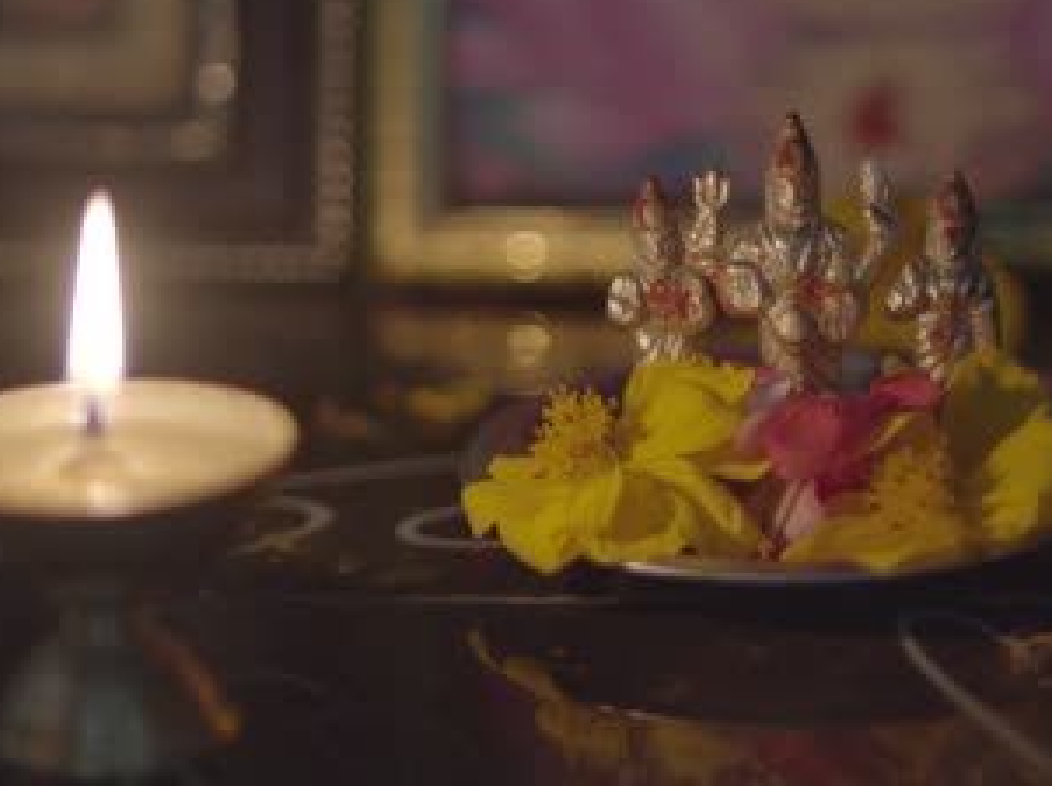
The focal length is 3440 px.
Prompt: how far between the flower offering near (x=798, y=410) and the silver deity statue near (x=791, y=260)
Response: 0.04 m.

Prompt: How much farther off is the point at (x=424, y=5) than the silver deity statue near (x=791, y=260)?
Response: 0.25 m.

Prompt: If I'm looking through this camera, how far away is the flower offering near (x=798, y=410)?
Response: 0.63 m.

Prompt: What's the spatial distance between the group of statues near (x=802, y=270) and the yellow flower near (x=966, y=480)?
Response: 0.05 m.

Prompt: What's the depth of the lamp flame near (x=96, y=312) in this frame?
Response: 0.59 m.

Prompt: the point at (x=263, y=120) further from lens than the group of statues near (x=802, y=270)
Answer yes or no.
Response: Yes.

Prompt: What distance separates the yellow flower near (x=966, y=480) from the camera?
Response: 0.63 m.

